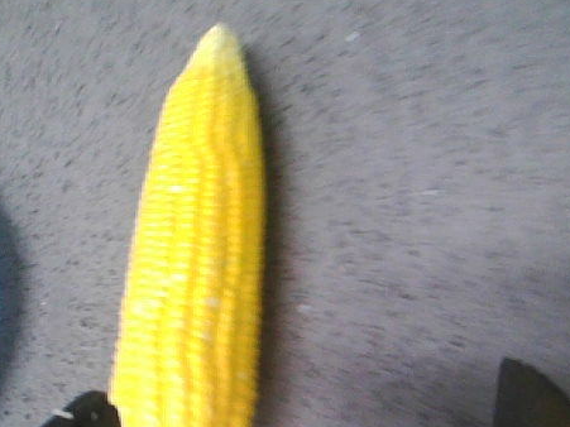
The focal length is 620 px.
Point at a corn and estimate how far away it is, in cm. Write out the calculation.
Position in the image: (186, 355)
Edge pixels: (132, 243), (261, 261)
Size in pixels = √((261 - 132)² + (261 - 243)²) = 130 px
Physical size ≈ 4.8 cm
Depth = focal length · physical size / size in pixels = 620 · 4.8 / 130 = 22.9 cm
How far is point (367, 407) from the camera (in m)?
0.235
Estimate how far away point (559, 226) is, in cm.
23.9
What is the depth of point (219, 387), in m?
0.211
